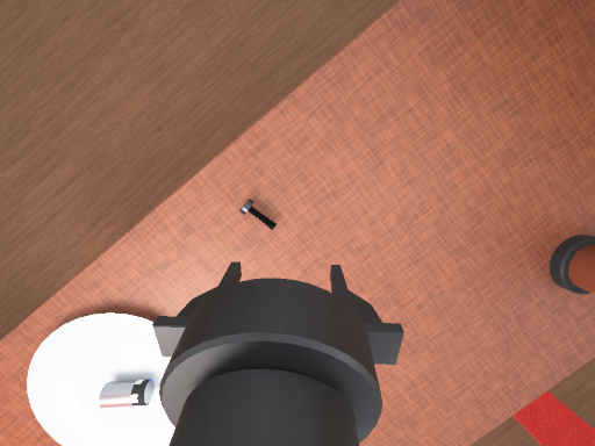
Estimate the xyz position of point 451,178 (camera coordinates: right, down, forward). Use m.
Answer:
(0.220, -0.064, 0.408)

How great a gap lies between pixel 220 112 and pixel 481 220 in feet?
3.181

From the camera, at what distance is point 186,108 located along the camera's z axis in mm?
1078

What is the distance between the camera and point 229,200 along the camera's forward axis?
39.6 centimetres

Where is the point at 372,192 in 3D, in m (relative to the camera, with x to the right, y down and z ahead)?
(0.107, -0.044, 0.405)

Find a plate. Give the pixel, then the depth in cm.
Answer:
(83, 373), 42.5 cm

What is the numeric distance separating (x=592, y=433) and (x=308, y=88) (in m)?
1.626

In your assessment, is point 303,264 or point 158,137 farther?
point 158,137

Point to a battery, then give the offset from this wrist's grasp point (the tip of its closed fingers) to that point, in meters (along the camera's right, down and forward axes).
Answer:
[126, 394], offset (-0.234, 0.213, 0.230)

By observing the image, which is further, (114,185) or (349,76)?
(114,185)

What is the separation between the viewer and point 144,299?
0.414 metres

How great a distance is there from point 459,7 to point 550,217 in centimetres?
32.5

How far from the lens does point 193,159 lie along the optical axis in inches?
43.80

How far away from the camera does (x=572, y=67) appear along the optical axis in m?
0.391

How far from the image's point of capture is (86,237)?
44.96 inches

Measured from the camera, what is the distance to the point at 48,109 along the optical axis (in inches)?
41.42

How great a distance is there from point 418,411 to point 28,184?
1457 mm

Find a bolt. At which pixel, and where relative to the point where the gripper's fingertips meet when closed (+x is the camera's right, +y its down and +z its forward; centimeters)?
(257, 214), offset (-4.7, -4.0, 21.4)

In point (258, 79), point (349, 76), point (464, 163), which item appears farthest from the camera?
point (258, 79)

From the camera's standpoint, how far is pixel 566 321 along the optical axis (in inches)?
18.13
